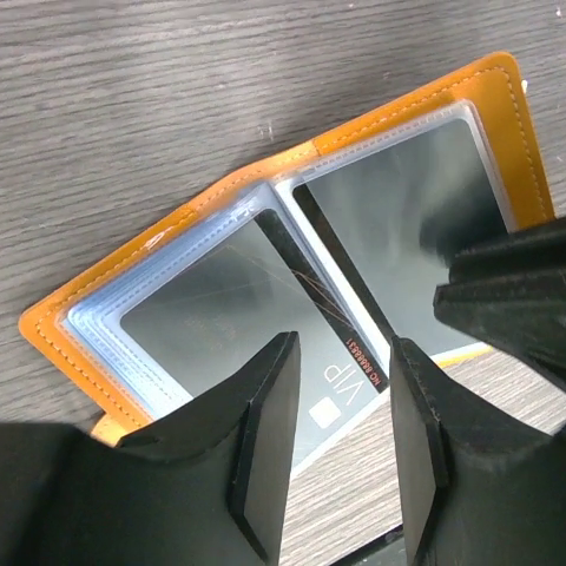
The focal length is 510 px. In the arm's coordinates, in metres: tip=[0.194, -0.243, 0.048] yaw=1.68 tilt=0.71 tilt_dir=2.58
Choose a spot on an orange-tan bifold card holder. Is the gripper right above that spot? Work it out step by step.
Orange-tan bifold card holder: pixel (308, 248)
Where the gripper would land: (312, 322)
Error right in the image ≈ -0.001 m
Error up in the image ≈ 0.025 m
Image right, in the arm's axes = (cos(yaw), sin(yaw)) = (cos(1.68), sin(1.68)) = (-0.109, 0.994)
Image up, in the arm's axes = (-sin(yaw), cos(yaw)) = (-0.994, -0.109)
Move = error right × image right + error up × image up = -0.001 × (-0.109, 0.994) + 0.025 × (-0.994, -0.109) = (-0.025, -0.004) m
Goal = tip + move = (0.194, -0.243) + (-0.025, -0.004) = (0.169, -0.247) m
Length of the move = √((-0.025)² + (-0.004)²) = 0.025 m
Lined up (within 0.02 m)? 0.025 ≥ 0.02, so no
